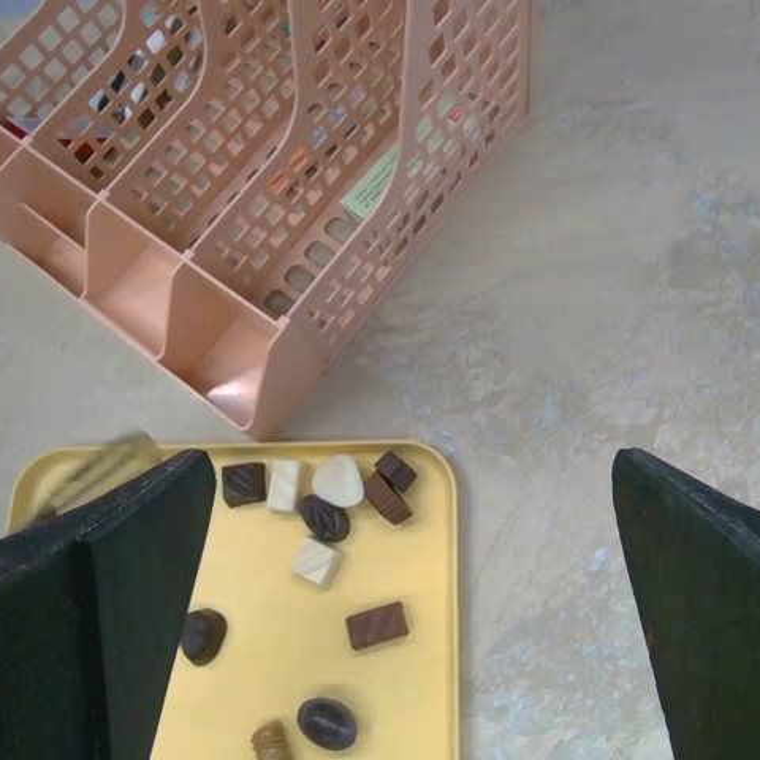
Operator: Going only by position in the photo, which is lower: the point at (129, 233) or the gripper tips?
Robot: The gripper tips.
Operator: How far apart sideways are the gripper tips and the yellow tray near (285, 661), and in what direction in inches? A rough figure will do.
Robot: Left by 3 in.
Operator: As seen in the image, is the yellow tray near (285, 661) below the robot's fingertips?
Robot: Yes.
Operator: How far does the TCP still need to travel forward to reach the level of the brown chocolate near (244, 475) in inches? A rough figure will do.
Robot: Roughly 6 in.
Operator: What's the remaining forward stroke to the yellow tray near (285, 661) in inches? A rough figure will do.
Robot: Roughly 2 in.
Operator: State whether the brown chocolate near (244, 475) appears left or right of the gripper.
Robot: Left.
